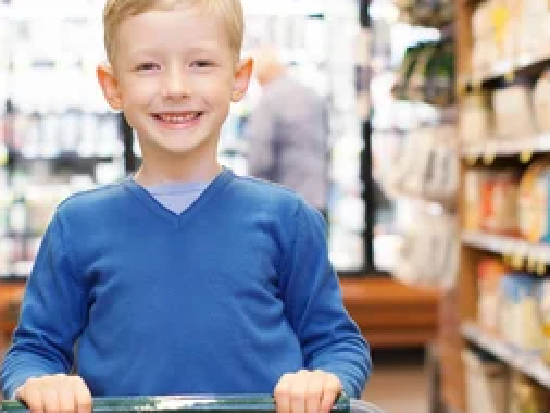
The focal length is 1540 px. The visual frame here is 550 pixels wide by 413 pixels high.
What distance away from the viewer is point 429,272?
7.51 meters

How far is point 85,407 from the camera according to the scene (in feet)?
5.96

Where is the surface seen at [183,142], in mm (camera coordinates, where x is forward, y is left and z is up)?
(2077, 123, 86)

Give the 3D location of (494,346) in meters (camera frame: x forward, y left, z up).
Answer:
(6.32, -0.90, -0.58)

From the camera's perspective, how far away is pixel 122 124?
1168 cm

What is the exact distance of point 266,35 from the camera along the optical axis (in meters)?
11.5

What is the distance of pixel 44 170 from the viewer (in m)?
11.4

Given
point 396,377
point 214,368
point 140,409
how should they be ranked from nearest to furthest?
point 140,409 → point 214,368 → point 396,377

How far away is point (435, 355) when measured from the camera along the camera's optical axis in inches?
315

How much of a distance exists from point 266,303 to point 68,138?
30.8 ft

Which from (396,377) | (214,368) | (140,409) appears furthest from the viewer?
(396,377)

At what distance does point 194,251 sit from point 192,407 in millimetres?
389

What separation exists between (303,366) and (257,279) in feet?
0.52

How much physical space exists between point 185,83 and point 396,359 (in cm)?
904

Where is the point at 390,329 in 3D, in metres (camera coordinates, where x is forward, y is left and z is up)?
(10.91, -0.82, -0.87)

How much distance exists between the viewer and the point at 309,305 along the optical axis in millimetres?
2221

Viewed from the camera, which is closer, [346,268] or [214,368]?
[214,368]

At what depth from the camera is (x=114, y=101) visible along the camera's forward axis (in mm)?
2186

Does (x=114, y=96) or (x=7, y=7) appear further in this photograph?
(x=7, y=7)

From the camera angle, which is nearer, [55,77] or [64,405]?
[64,405]

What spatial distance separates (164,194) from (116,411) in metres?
0.46

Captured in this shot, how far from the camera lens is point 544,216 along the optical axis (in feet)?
18.4

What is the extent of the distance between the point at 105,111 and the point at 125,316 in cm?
944
